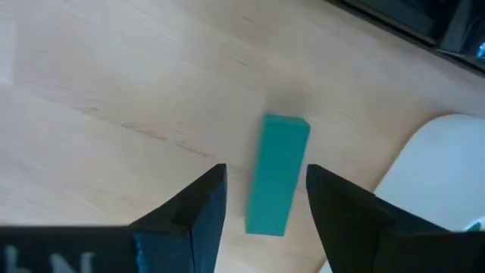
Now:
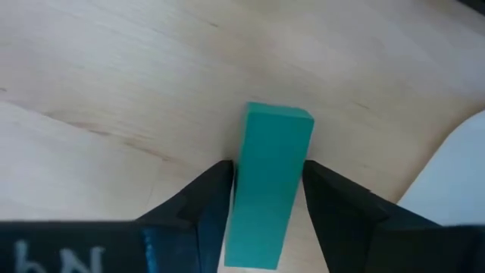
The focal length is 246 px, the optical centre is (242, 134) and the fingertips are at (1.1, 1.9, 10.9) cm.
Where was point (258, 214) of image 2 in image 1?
[271, 195]
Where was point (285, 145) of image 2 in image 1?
[291, 144]
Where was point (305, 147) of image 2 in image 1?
[303, 147]
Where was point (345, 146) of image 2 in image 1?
[335, 145]
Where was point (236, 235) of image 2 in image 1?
[255, 209]
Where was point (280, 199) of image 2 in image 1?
[286, 184]
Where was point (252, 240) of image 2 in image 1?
[266, 213]
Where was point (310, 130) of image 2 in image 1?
[307, 134]
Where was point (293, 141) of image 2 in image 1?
[297, 141]
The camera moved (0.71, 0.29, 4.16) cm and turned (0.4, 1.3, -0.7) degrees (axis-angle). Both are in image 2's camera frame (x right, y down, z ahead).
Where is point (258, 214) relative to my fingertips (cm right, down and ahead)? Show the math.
Same point in image 1: (271, 195)
Lens distortion: small
With the camera's turn undone = (271, 195) rotated by (-0.4, -1.3, 0.7) degrees = (265, 197)
Parallax in y = 197 − 214 = -17 px
Pixels from centre = 197 − 134 = 63 px
Depth = (focal length × move down − pixels from centre × move ahead) ÷ parallax = (246 × 0.29 − 63 × 4.16) ÷ (-17) = (71.34 − 262.08) ÷ (-17) = -190.74 ÷ (-17) = 11.2 cm
Right of the camera = (x − centre x) × depth ÷ focal length = (258 − 242) × 11.2 ÷ 246 = 0.7 cm
Down from the camera = (y − centre y) × depth ÷ focal length = (214 − 134) × 11.2 ÷ 246 = 3.6 cm
Offset = (right, down, depth) − fingertips = (0.7, 3.6, 11.2) − (1.1, 1.9, 10.9) = (-0.4, 1.7, 0.3) cm
Is that point where the fingertips would close? maybe
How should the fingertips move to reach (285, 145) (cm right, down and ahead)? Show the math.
Same point in image 1: (291, 144)
Lens distortion: small
With the camera's turn undone = (291, 144) rotated by (-0.4, -1.3, 0.7) degrees = (285, 146)
Parallax in y = 146 − 145 = 1 px, too small to triangulate
Depth ≈ 9.5 cm
Right of the camera = (x − centre x) × depth ÷ focal length = (285 − 242) × 9.5 ÷ 246 = 1.7 cm
Down from the camera = (y − centre y) × depth ÷ focal length = (145 − 134) × 9.5 ÷ 246 = 0.4 cm
Offset = (right, down, depth) − fingertips = (1.7, 0.4, 9.5) − (1.1, 1.9, 10.9) = (0.6, -1.5, -1.4) cm
Is that point where the fingertips would close? no
